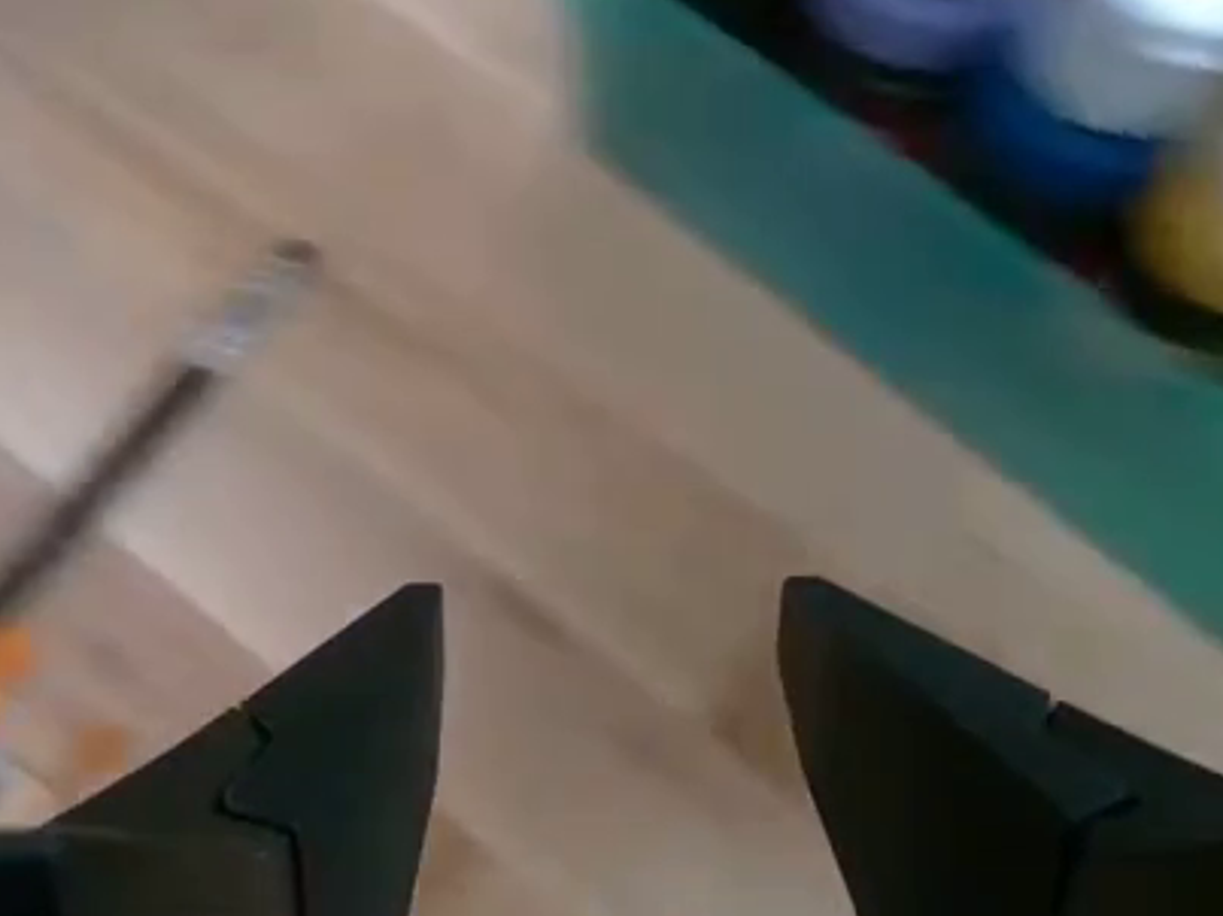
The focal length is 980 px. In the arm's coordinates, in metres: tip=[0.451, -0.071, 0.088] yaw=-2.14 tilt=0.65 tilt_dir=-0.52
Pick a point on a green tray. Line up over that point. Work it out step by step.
Green tray: pixel (1215, 501)
Where the gripper would land: (605, 669)
Gap right in the picture ≈ 0.106 m
Gap up in the picture ≈ 0.026 m
Picture right, in the arm's axes = (cos(yaw), sin(yaw)) = (cos(-2.14), sin(-2.14)) = (-0.539, -0.842)
Picture up, in the arm's axes = (-sin(yaw), cos(yaw)) = (0.842, -0.539)
Move = gap right × picture right + gap up × picture up = 0.106 × (-0.539, -0.842) + 0.026 × (0.842, -0.539) = (-0.035, -0.103) m
Target = tip + move = (0.451, -0.071) + (-0.035, -0.103) = (0.416, -0.174) m
Distance to move = √((-0.035)² + (-0.103)²) = 0.109 m
Lined up before moving (within 0.02 m)? 0.109 ≥ 0.02, so no
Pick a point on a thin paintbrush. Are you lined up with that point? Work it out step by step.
Thin paintbrush: pixel (223, 338)
Where the gripper would land: (605, 669)
Gap right in the picture ≈ -0.082 m
Gap up in the picture ≈ 0.071 m
Picture right, in the arm's axes = (cos(yaw), sin(yaw)) = (cos(-2.14), sin(-2.14)) = (-0.539, -0.842)
Picture up, in the arm's axes = (-sin(yaw), cos(yaw)) = (0.842, -0.539)
Move = gap right × picture right + gap up × picture up = -0.082 × (-0.539, -0.842) + 0.071 × (0.842, -0.539) = (0.104, 0.031) m
Target = tip + move = (0.451, -0.071) + (0.104, 0.031) = (0.555, -0.040) m
Distance to move = √(0.104² + 0.031²) = 0.109 m
Lined up (within 0.02 m)? 0.109 ≥ 0.02, so no
